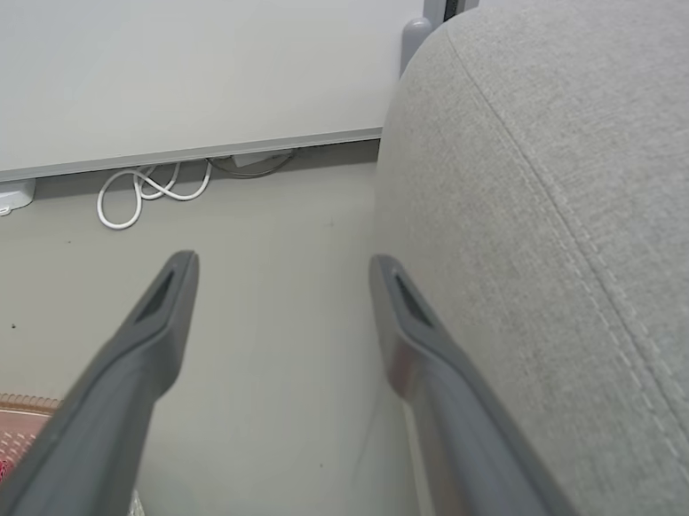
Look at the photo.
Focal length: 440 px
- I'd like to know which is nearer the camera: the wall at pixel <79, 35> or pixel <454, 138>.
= pixel <454, 138>
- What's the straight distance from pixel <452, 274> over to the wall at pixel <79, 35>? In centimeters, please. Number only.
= 58.9
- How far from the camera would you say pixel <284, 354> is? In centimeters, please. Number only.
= 51.9
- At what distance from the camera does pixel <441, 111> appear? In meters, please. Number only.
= 0.279
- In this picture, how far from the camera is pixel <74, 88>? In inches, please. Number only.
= 22.6
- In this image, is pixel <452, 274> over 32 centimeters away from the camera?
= no
